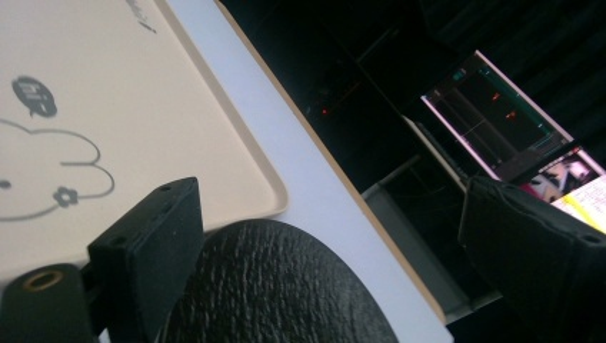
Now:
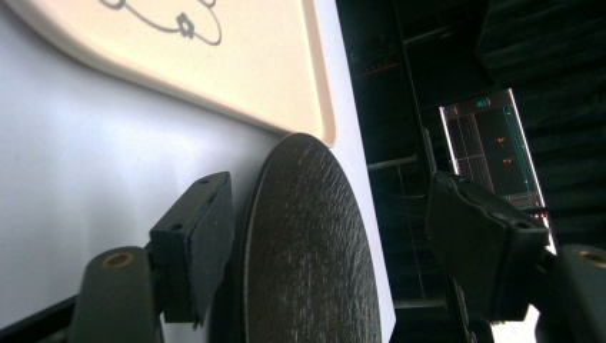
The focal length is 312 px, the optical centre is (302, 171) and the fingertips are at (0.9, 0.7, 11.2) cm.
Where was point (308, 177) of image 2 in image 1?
[256, 258]
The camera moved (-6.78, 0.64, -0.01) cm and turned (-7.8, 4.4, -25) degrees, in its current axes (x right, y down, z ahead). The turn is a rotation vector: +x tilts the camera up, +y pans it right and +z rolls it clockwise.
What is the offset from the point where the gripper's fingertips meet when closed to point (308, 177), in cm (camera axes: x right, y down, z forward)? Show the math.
In image 1: (256, 258)
Lens distortion: small
Corrected for the turn = (256, 258) rotated by (7.8, -4.4, 25) degrees = (210, 184)
Shift in x = 210 - 308 = -98 px
Pixels from centre = 210 - 302 = -92 px
Depth = (focal length * move right - pixels from centre * move ahead) / shift = (312 * (-6.78) - (-92) * (-0.01)) / (-98) = (-2115.36 - 0.92) / (-98) = -2116.28 / (-98) = 21.6 cm
Right of the camera = (x - centre x) * depth / focal length = (308 - 302) * 21.6 / 312 = 0.4 cm
Down from the camera = (y - centre y) * depth / focal length = (177 - 171) * 21.6 / 312 = 0.4 cm
Offset = (right, down, depth) - fingertips = (0.4, 0.4, 21.6) - (0.9, 0.7, 11.2) = (-0.5, -0.3, 10.4) cm
Would the fingertips close on that exact spot? no
